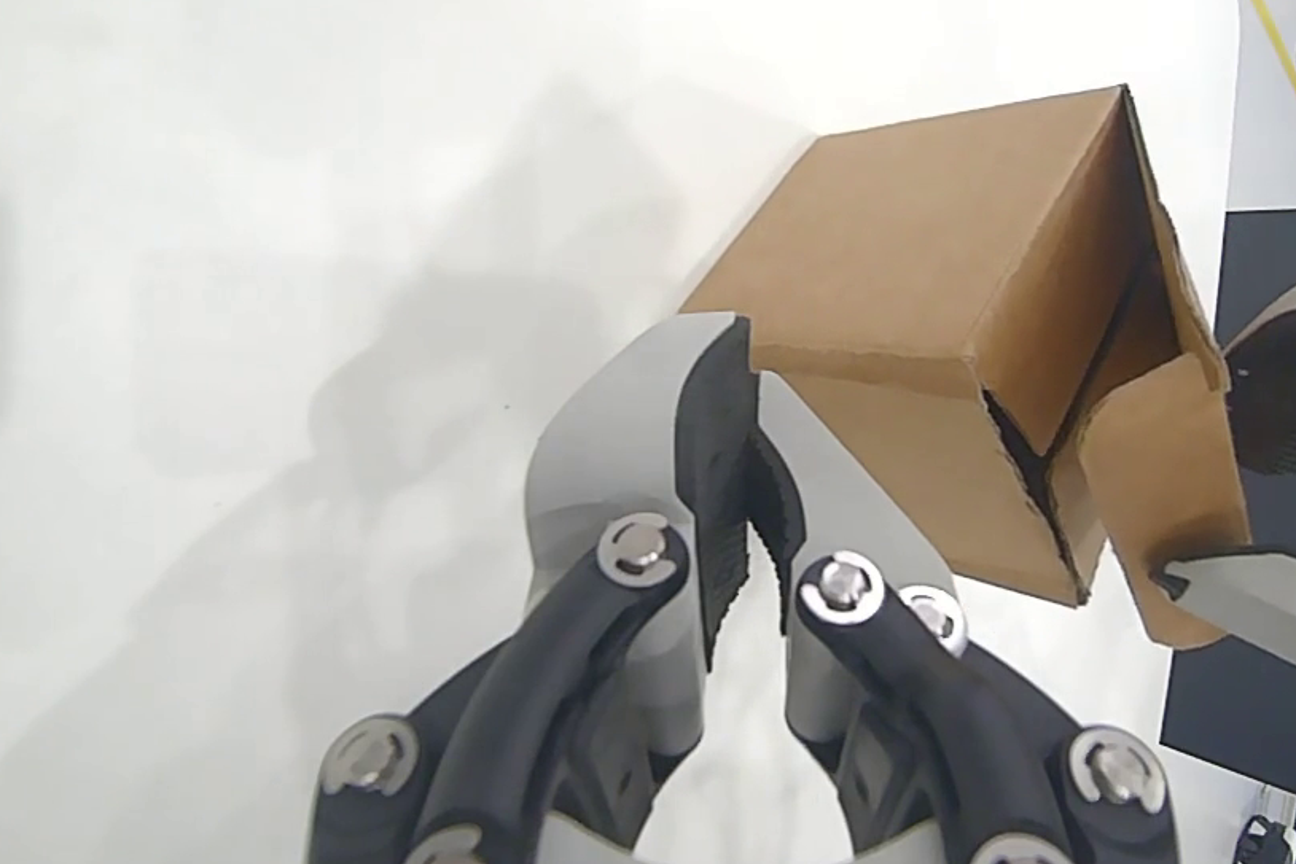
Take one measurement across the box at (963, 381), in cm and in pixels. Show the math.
True span ≈ 10.8 cm
Edges: (919, 119), (998, 584)
Apparent span = sqrt((998 - 919)^2 + (584 - 119)^2) = 472 px
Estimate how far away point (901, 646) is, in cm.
7.8
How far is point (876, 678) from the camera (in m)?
0.08
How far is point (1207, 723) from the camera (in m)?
0.98
